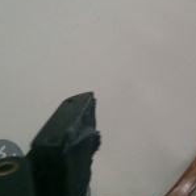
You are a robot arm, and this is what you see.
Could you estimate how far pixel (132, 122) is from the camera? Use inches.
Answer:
6.6 inches.
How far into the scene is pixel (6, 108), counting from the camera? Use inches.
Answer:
I'd say 7.5 inches.
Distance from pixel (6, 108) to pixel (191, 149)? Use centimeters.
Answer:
11.7 centimeters
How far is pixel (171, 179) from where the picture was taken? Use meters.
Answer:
That's 0.148 meters.
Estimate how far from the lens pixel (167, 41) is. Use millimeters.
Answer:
Pixel (167, 41) sits about 190 millimeters away.
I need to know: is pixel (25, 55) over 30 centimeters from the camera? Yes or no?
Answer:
No
